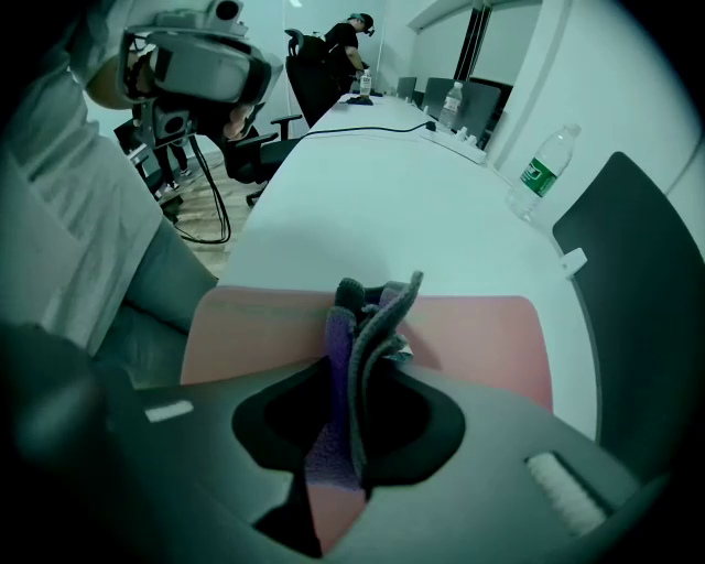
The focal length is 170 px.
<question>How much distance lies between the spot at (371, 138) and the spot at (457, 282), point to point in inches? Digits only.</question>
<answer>17.1</answer>
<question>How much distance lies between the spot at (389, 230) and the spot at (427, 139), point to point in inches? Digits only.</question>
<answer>19.5</answer>
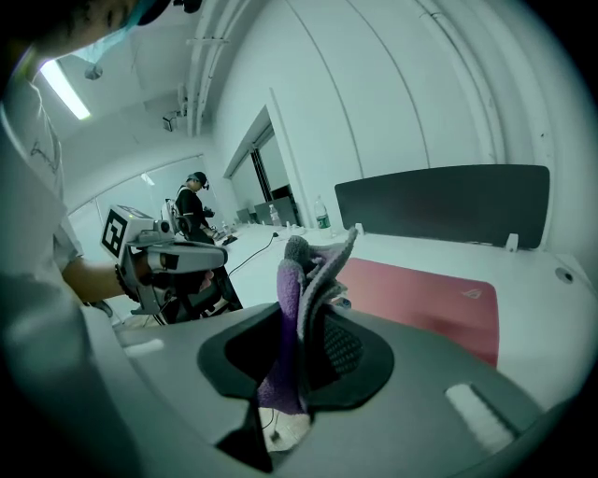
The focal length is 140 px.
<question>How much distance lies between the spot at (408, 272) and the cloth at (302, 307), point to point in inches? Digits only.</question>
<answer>15.6</answer>
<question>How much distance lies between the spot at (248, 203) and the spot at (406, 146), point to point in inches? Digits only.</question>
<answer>91.8</answer>
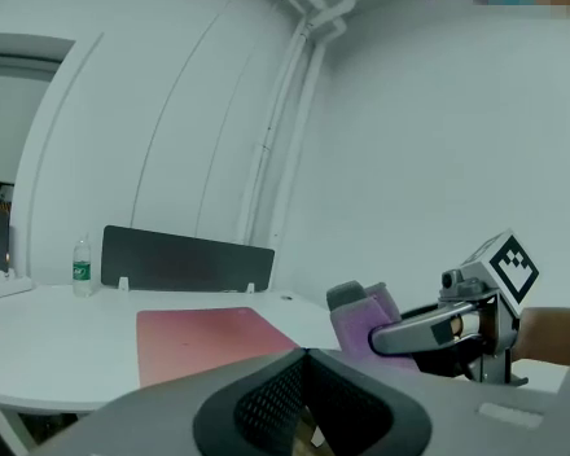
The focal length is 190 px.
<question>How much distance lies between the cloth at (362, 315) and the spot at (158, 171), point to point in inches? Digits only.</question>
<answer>40.0</answer>
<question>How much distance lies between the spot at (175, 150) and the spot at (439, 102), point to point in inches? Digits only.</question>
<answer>54.1</answer>
